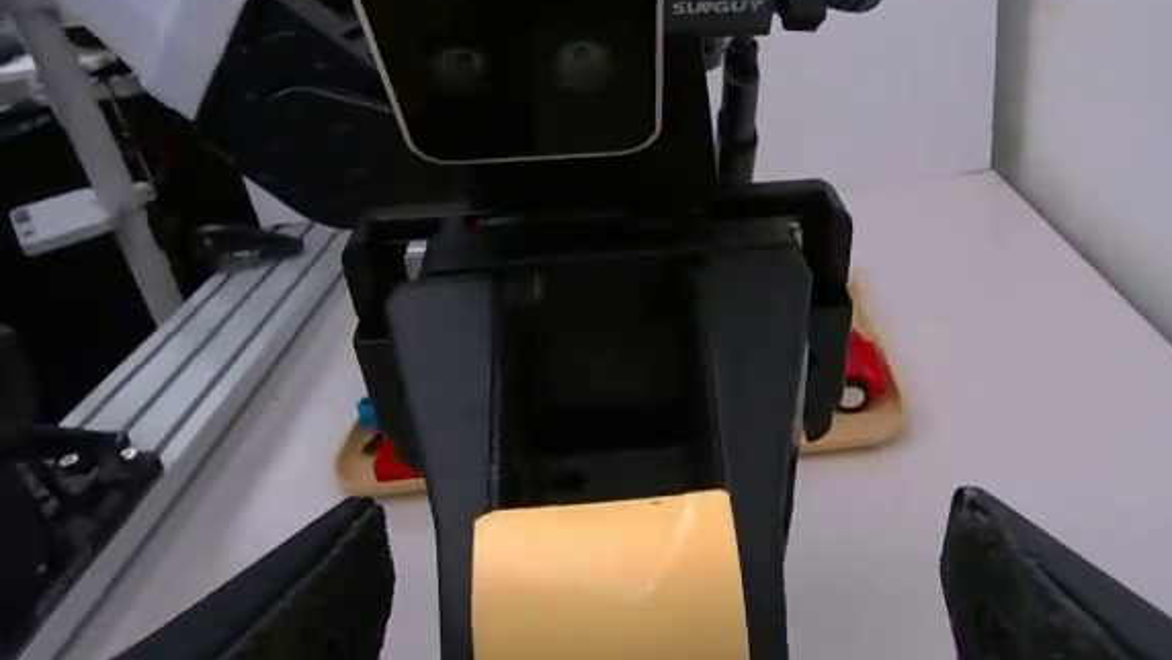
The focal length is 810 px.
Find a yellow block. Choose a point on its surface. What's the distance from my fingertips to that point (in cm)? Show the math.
Where the fingertips would meet: pixel (664, 537), depth ≈ 9.5 cm
Yellow block: pixel (607, 603), depth ≈ 9.3 cm
Ahead = object depth - fingertip depth = 9.3 - 9.5 = -0.2 cm
Right of the fingertips ≈ -0.7 cm
Down from the fingertips ≈ 0.7 cm
Total distance = √(ahead² + right² + down²) = √((-0.2)² + (-0.7)² + 0.7²) = 1.0 cm
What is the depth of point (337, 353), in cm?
68.6
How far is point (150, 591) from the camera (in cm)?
46.8
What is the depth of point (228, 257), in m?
0.788
